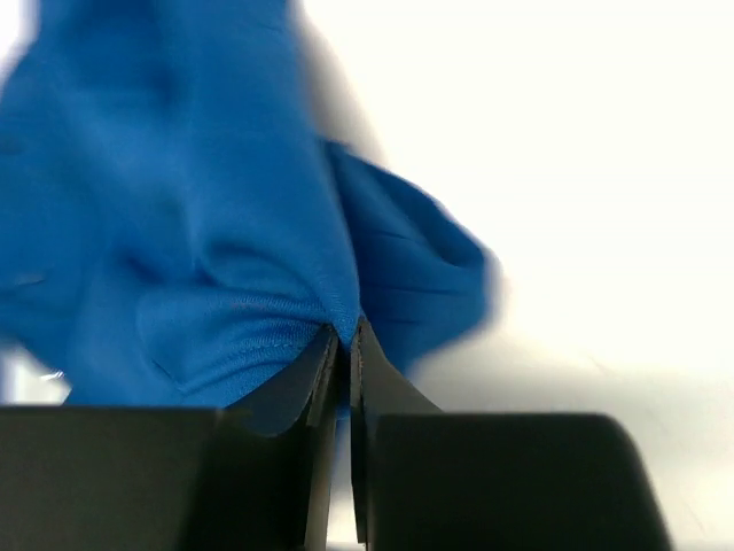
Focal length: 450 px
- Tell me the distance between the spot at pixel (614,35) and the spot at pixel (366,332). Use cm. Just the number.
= 29.1
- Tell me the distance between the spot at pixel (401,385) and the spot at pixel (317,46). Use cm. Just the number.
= 33.4
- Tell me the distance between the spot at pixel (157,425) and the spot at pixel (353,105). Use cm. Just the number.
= 34.3
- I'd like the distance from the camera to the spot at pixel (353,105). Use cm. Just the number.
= 34.3
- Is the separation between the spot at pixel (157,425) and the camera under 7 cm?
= Yes.
